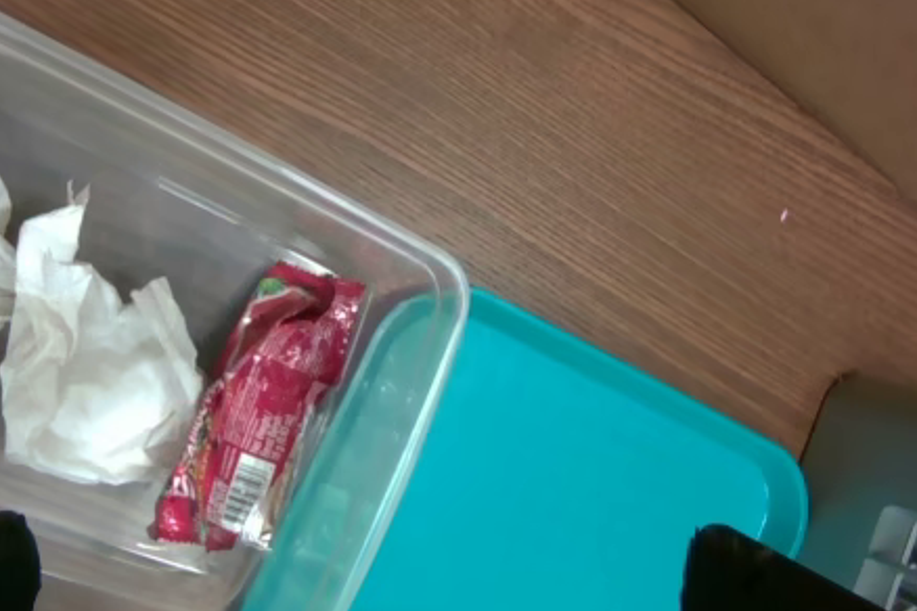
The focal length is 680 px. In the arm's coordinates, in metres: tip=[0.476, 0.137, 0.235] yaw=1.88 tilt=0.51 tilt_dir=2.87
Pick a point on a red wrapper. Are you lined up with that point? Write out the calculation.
Red wrapper: at (260, 411)
Where the gripper would land: (218, 370)
Error right in the image ≈ 0.018 m
Error up in the image ≈ -0.018 m
Image right, in the arm's axes = (cos(yaw), sin(yaw)) = (cos(1.88), sin(1.88)) = (-0.304, 0.953)
Image up, in the arm's axes = (-sin(yaw), cos(yaw)) = (-0.953, -0.304)
Move = error right * image right + error up * image up = 0.018 * (-0.304, 0.953) + (-0.018) * (-0.953, -0.304) = (0.012, 0.023) m
Target = tip + move = (0.476, 0.137) + (0.012, 0.023) = (0.488, 0.160) m
Length of the move = sqrt(0.012^2 + 0.023^2) = 0.026 m
Lined up (within 0.02 m)? 0.026 >= 0.02, so no
